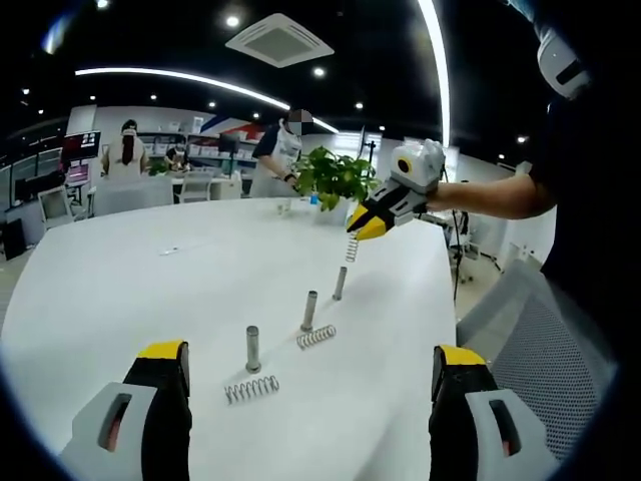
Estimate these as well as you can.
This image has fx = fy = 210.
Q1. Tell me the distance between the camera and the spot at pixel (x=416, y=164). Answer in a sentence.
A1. I'd estimate 26.5 cm.

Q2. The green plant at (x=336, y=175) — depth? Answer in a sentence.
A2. The green plant at (x=336, y=175) sits about 82.9 cm away.

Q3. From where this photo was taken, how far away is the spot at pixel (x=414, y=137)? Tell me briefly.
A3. Roughly 416.6 cm from the viewpoint.

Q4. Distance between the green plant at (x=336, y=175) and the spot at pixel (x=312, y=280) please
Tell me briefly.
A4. About 55.9 cm apart.

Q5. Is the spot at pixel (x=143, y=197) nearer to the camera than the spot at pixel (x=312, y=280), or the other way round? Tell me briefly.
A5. The spot at pixel (x=312, y=280).

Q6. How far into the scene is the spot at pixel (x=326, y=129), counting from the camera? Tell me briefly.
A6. 505.1 cm from the camera.

